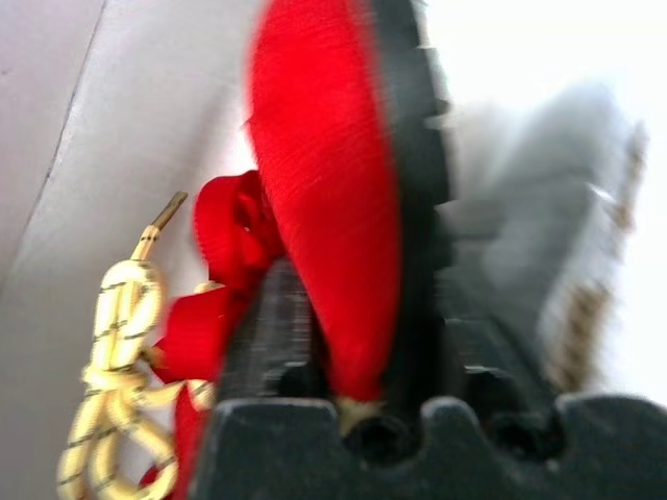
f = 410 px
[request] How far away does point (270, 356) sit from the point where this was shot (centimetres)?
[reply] Approx. 6.1 centimeters.
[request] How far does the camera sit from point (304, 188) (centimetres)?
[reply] Approx. 6.2 centimeters.
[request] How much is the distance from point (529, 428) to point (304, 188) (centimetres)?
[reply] Approx. 4.9 centimeters.
